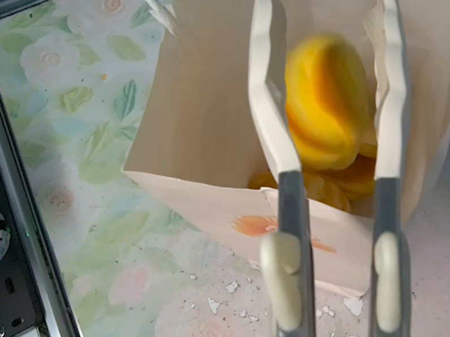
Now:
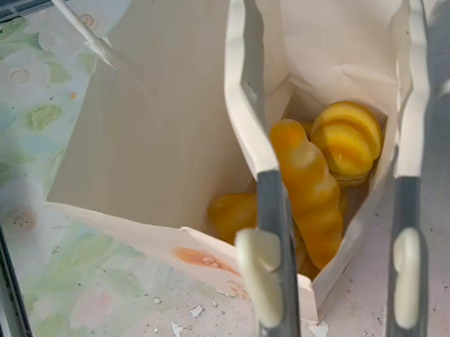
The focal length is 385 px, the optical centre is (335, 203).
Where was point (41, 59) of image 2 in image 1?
[71, 41]
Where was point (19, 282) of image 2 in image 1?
[57, 260]
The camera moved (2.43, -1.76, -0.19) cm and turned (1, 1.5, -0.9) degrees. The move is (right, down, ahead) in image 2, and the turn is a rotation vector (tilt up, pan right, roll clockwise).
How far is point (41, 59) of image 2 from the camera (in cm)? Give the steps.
Same point in image 1: (71, 41)
Lens distortion: small, but non-square pixels can throw off triangulation
Depth ≈ 45.9 cm
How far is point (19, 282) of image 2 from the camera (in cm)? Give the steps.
Same point in image 1: (57, 260)
Lens distortion: small, but non-square pixels can throw off triangulation
Depth ≈ 38.9 cm
